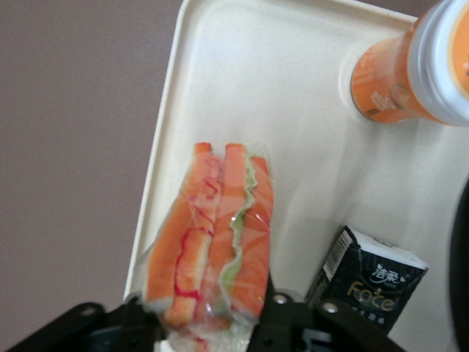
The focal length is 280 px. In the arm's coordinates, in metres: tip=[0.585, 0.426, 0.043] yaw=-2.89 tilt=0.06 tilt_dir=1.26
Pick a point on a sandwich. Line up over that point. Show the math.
Sandwich: at (213, 228)
Where the gripper would land: (219, 273)
Gap right in the image: about 0.001 m
Gap up in the image: about 0.038 m
Image right, in the arm's axes = (cos(yaw), sin(yaw)) = (cos(-2.89), sin(-2.89)) = (-0.969, -0.249)
Image up, in the arm's axes = (-sin(yaw), cos(yaw)) = (0.249, -0.969)
Move = gap right * image right + gap up * image up = 0.001 * (-0.969, -0.249) + 0.038 * (0.249, -0.969) = (0.008, -0.037) m
Target = tip + move = (0.585, 0.426) + (0.008, -0.037) = (0.593, 0.389) m
Length of the move = sqrt(0.008^2 + (-0.037)^2) = 0.038 m
Lined up before moving (within 0.02 m)? 0.038 >= 0.02, so no
